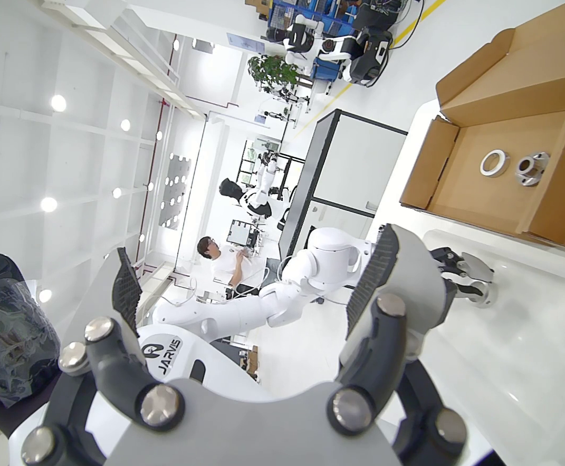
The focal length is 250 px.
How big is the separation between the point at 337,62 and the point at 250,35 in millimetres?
1480

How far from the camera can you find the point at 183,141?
6.037 metres

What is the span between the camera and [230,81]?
5.780 meters

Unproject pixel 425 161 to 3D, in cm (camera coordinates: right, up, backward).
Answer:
(33.9, 16.9, -62.4)

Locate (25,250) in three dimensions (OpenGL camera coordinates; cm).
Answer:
(-343.0, -23.6, -296.6)

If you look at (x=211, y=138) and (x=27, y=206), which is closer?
(x=27, y=206)

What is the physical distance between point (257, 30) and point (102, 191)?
368.6cm

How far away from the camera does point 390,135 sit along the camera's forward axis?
1.080 metres

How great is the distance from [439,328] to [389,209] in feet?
1.360

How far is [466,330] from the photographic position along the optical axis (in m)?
0.450

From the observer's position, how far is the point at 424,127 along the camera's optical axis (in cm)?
76.7

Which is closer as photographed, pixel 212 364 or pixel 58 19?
pixel 212 364

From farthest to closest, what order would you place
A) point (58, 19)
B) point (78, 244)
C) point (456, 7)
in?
point (78, 244)
point (58, 19)
point (456, 7)

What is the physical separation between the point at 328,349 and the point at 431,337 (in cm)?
243.5

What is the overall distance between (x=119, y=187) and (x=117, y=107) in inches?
57.89

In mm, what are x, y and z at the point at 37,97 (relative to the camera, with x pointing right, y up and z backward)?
(-3016, 1682, -2739)

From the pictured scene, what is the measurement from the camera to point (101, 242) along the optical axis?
14.852ft

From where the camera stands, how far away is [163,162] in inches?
232.26

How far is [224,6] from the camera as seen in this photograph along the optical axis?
3.345 m

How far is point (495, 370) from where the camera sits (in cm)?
38.1

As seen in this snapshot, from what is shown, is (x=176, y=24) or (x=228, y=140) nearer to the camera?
(x=176, y=24)

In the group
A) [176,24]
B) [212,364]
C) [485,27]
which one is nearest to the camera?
[212,364]

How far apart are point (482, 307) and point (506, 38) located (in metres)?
0.612
